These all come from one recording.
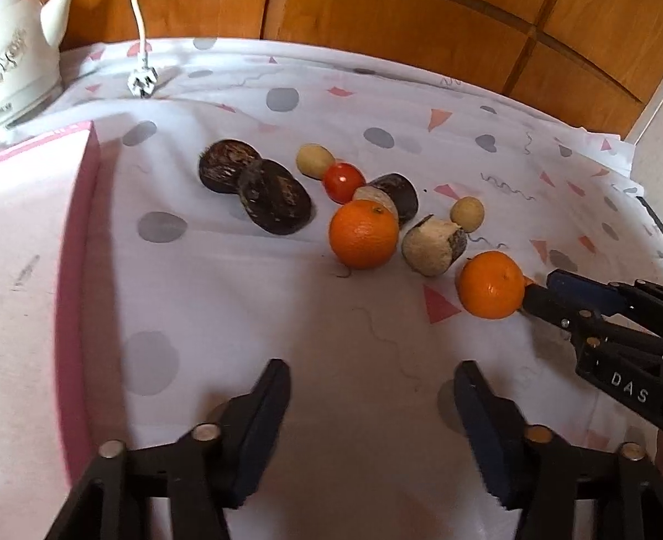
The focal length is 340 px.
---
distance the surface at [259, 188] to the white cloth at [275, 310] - 6.5 centimetres
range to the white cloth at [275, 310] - 16.4 centimetres
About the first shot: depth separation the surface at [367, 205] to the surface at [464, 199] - 5.7 centimetres
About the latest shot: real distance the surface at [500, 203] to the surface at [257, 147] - 22.1 centimetres
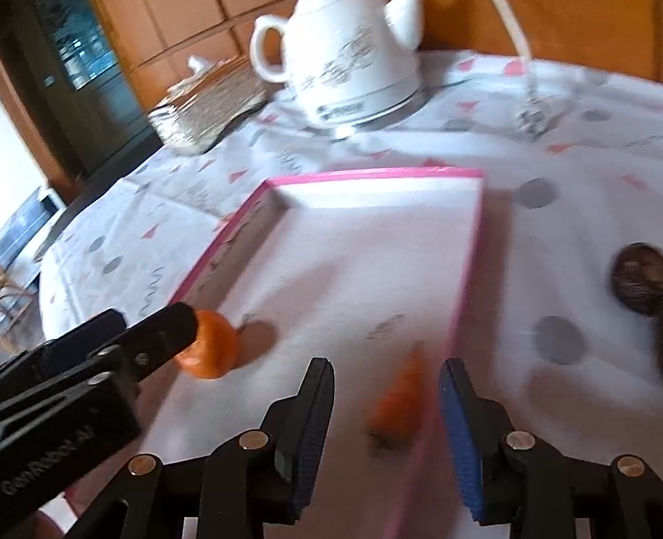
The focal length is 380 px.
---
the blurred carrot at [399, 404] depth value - 16.1 centimetres
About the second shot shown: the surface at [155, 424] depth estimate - 21.4 centimetres
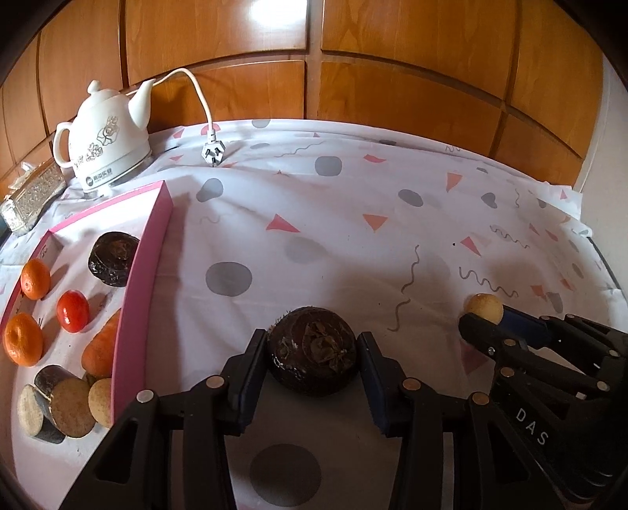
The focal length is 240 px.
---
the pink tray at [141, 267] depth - 12.3 centimetres
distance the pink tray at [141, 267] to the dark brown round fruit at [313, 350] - 11.4 centimetres
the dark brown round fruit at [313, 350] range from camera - 10.1 centimetres
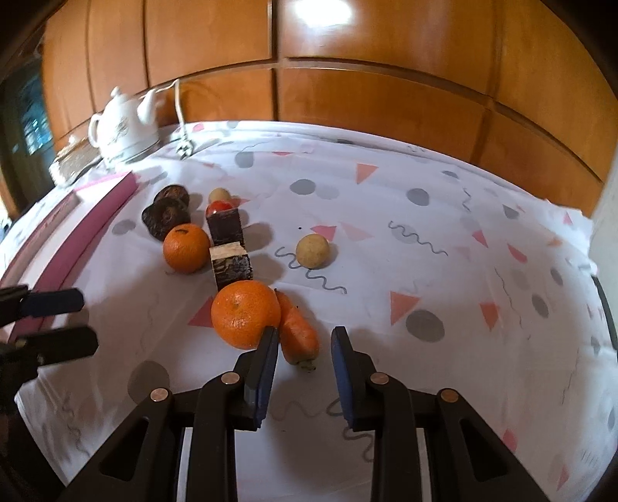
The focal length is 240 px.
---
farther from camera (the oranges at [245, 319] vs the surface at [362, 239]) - the surface at [362, 239]
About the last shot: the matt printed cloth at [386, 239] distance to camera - 21.4 centimetres
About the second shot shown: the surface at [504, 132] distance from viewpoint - 30.5 centimetres
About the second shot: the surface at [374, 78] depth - 35.4 centimetres
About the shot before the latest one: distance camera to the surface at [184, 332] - 12.0 centimetres
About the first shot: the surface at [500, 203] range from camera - 28.5 centimetres
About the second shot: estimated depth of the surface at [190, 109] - 51.1 centimetres
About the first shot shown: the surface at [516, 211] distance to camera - 28.4 centimetres
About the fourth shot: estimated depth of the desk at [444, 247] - 20.9 centimetres
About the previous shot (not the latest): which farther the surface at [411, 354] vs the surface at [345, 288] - the surface at [345, 288]
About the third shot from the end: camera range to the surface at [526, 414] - 14.6 centimetres
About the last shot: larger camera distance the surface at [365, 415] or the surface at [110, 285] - the surface at [110, 285]
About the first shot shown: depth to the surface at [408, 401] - 14.6 centimetres
